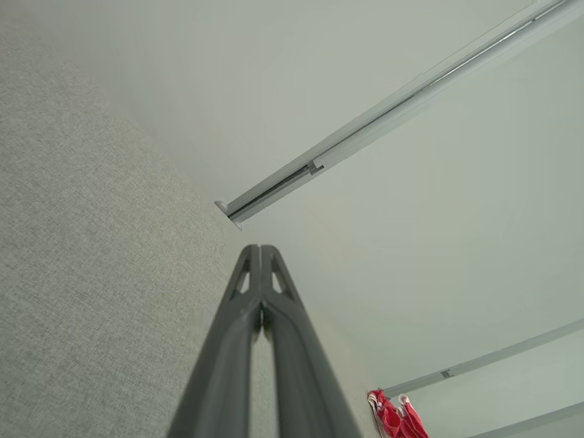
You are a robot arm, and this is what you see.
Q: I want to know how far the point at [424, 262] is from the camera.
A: 916 millimetres.
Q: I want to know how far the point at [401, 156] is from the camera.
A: 745 millimetres.
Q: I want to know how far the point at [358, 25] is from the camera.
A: 609 millimetres.
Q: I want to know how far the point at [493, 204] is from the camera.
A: 829 millimetres.
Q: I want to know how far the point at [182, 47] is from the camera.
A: 600 millimetres.
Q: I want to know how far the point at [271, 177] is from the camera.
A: 764 millimetres.
